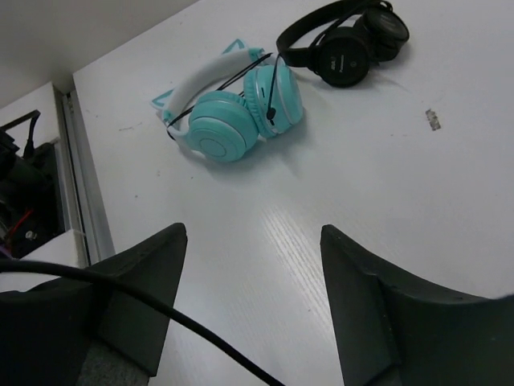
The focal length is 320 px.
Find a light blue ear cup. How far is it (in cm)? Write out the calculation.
Location: (223, 132)
Edges: (193, 111), (255, 142)
Size in pixels = √((255 - 193)² + (142 - 111)²) = 69 px
Physical size ≈ 7.7 cm
Distance from the camera = focal length × physical size / size in pixels = 320 × 7.7 / 69 = 35.7 cm
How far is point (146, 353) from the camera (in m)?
0.100
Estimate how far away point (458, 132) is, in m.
0.327
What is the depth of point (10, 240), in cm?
40.9
